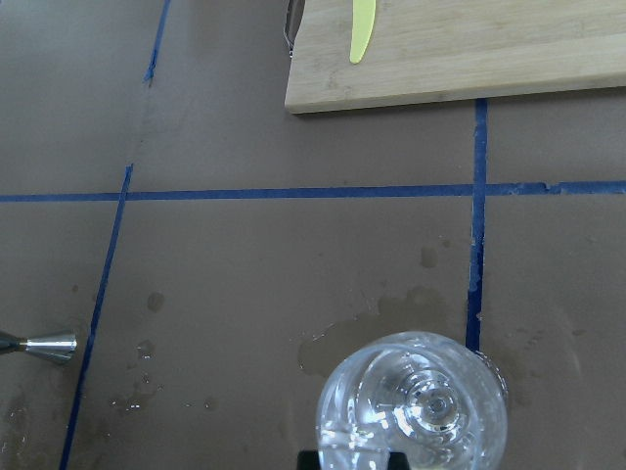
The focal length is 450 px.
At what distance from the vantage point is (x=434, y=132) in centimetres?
40.1

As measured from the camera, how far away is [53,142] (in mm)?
620

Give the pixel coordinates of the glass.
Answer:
(411, 405)

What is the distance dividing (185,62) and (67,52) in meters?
0.24

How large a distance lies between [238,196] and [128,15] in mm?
353

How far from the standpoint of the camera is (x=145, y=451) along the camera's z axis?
0.44 m

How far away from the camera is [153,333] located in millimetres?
469

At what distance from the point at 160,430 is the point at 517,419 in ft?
1.05

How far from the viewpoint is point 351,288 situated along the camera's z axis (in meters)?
0.40

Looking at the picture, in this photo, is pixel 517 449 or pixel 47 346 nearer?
pixel 517 449

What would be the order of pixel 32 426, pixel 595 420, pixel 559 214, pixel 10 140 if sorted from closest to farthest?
pixel 595 420, pixel 559 214, pixel 32 426, pixel 10 140

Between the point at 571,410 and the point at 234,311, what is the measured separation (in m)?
0.29

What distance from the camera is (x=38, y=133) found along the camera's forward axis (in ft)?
2.10

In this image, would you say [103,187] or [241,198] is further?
[103,187]

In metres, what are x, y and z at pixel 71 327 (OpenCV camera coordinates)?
(-0.278, 0.108, 0.518)

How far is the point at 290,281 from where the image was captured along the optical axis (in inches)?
16.58

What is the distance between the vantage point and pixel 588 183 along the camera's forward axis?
0.34 m

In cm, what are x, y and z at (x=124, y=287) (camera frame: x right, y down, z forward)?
(-21.0, 6.0, 50.1)
